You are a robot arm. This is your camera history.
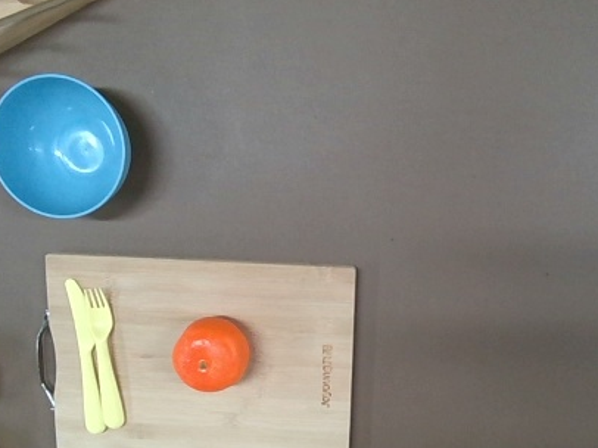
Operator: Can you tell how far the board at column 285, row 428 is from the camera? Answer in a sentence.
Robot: In this image, the depth of the board at column 285, row 428 is roughly 61.4 cm.
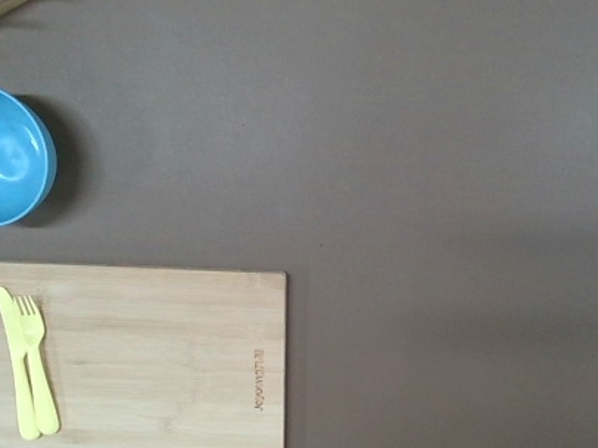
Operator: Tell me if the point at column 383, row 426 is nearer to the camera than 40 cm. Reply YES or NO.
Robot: NO
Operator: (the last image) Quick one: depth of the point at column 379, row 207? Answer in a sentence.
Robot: The depth of the point at column 379, row 207 is 59.9 cm.
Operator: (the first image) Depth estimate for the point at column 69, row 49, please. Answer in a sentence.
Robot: The point at column 69, row 49 lies at roughly 62.6 cm from the camera.
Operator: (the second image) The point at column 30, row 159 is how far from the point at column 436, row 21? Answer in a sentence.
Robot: In the real scene, the point at column 436, row 21 and the point at column 30, row 159 are separated by 43.3 cm, point to point.
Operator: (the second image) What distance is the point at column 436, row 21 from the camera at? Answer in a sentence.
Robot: Relative to the camera, the point at column 436, row 21 sits at a depth of 57.7 cm.
